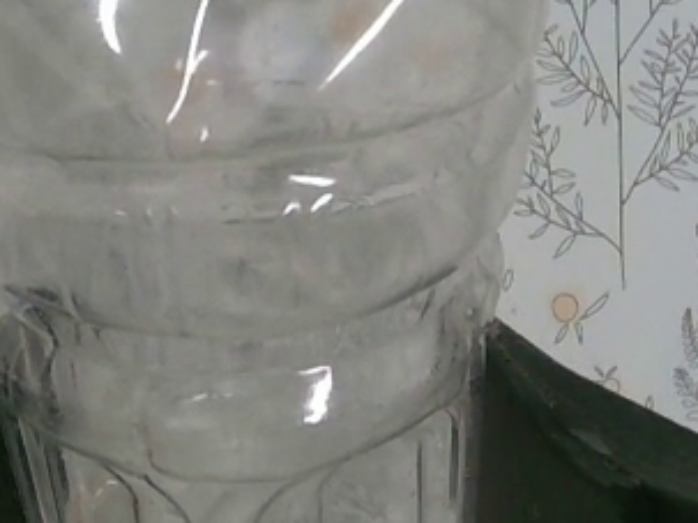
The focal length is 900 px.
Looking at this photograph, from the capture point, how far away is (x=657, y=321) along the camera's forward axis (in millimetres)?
290

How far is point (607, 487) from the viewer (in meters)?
0.078

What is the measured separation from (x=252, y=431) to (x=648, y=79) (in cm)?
23.8

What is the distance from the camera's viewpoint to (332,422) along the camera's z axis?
85 mm

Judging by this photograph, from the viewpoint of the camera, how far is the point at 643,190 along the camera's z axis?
287mm

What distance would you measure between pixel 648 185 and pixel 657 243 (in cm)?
1.8

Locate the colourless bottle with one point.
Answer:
(213, 104)

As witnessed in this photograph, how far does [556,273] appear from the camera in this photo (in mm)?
291

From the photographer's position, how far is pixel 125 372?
0.082m

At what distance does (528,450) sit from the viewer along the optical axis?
101mm

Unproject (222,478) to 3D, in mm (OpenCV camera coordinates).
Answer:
(-11, 19, 81)

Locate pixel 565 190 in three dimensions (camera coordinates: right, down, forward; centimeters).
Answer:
(6.7, -2.3, 28.9)

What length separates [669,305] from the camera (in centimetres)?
28.9
